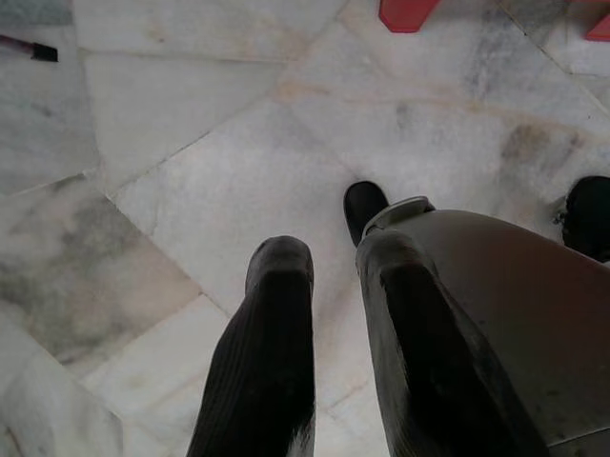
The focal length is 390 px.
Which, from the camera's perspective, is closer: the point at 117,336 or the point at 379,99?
the point at 379,99

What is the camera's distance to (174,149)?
621 mm

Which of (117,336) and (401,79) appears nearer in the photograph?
(401,79)

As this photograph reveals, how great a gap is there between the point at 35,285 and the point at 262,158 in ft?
1.537

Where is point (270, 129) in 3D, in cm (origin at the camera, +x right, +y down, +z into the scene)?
(-6.0, -15.5, 60.5)

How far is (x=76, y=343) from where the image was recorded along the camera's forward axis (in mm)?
694

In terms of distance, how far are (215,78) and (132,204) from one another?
0.247 meters

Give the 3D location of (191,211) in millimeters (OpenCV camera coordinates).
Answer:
(-193, -28, 635)

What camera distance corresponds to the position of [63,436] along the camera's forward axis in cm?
73.5

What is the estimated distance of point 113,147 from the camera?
62.9 cm

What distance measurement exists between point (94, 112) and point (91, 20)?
14.0 cm

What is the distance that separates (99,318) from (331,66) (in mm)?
580

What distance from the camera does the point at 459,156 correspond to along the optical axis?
59.1cm

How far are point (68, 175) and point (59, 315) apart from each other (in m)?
0.252

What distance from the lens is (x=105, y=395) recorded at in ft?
2.322

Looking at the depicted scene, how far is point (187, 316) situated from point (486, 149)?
0.555m

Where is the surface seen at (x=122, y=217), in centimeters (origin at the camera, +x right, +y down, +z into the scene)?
(-31.2, -1.9, 64.6)

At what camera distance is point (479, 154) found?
58.8 cm

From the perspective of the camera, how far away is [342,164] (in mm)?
605

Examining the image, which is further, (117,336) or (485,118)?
(117,336)

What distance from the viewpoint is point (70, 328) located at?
690mm
